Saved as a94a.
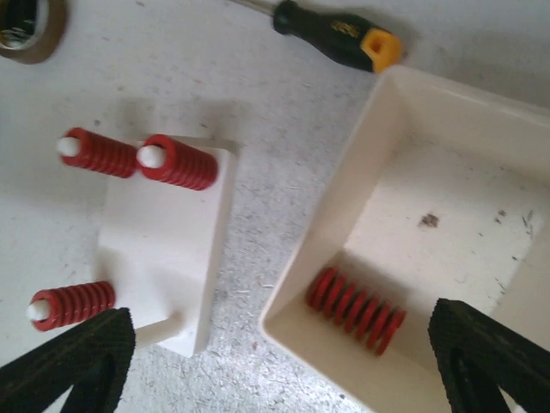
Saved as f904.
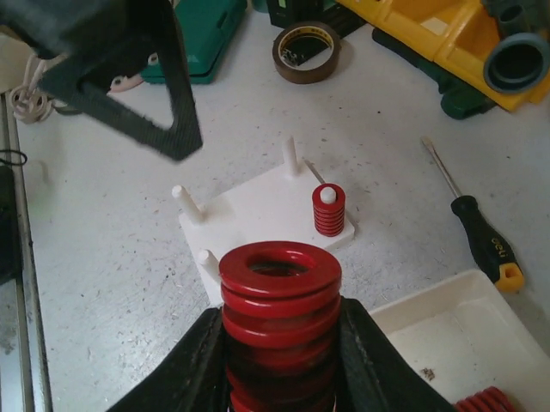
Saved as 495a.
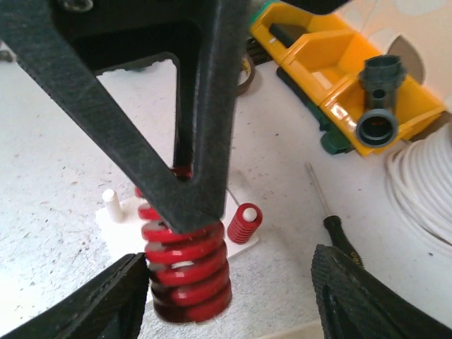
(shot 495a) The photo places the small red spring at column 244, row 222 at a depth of 29 centimeters.
